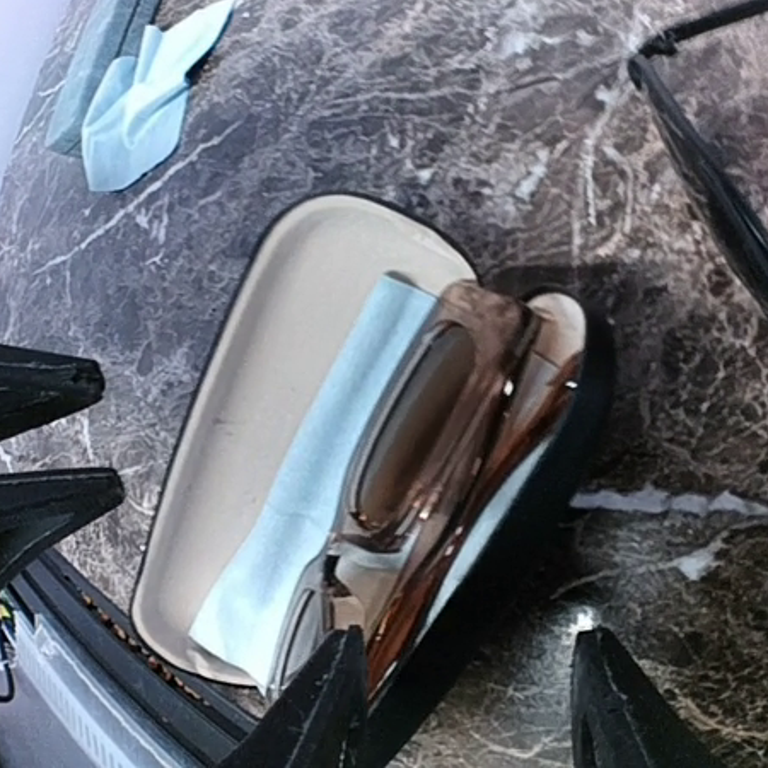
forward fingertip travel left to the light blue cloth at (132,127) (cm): 25.5
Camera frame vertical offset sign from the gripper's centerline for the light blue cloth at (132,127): up
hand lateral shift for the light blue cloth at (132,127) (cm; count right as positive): -19.8
